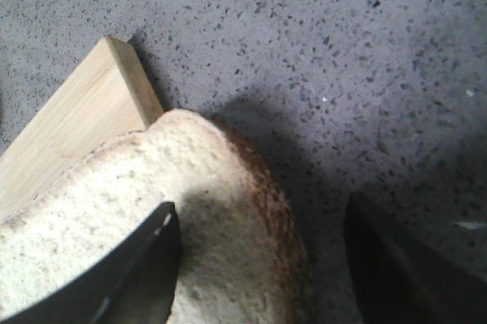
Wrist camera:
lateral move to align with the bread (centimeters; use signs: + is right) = -0.7
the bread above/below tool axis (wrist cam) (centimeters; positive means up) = -0.6
